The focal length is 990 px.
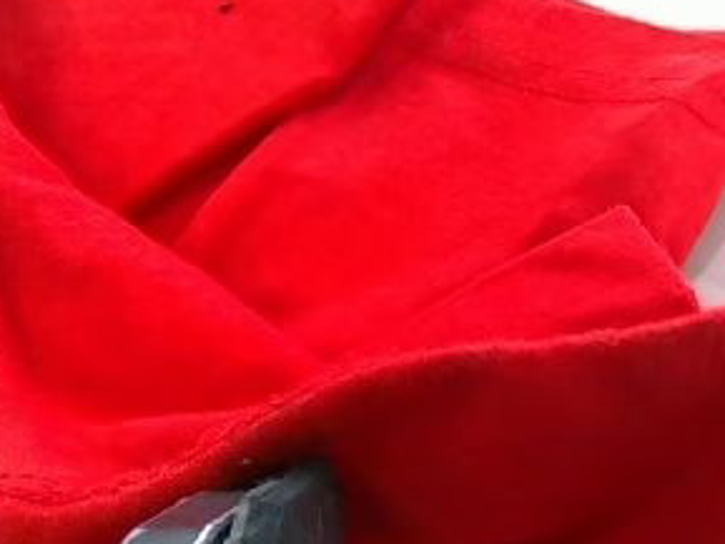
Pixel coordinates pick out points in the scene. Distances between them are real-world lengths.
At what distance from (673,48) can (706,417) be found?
101mm

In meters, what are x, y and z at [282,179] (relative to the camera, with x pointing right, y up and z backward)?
(-0.013, 0.015, -0.170)

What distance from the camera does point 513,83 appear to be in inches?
6.88

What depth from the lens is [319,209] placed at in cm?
16.6

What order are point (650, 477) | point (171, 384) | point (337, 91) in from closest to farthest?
1. point (650, 477)
2. point (171, 384)
3. point (337, 91)

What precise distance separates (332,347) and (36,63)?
0.302 ft

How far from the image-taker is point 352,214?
0.165 m

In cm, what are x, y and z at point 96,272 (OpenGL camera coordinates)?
(-3.7, 0.0, -14.7)

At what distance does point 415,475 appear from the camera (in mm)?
95

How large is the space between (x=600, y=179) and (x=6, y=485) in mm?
95

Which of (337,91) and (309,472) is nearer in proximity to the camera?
(309,472)

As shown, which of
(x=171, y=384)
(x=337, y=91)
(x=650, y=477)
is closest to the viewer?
(x=650, y=477)

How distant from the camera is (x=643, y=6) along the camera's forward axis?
186mm

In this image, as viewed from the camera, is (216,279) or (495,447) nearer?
(495,447)

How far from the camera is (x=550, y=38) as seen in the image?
0.583 ft

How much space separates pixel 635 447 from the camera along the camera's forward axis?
0.089 meters

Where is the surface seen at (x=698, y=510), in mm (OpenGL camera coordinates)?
(32, -23, -90)

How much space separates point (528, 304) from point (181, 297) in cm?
4.9

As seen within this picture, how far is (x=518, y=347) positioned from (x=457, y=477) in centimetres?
1.5

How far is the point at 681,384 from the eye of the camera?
0.086m

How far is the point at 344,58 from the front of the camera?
0.184m

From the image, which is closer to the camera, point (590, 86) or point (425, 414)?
point (425, 414)

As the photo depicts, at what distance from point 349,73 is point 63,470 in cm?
9.3
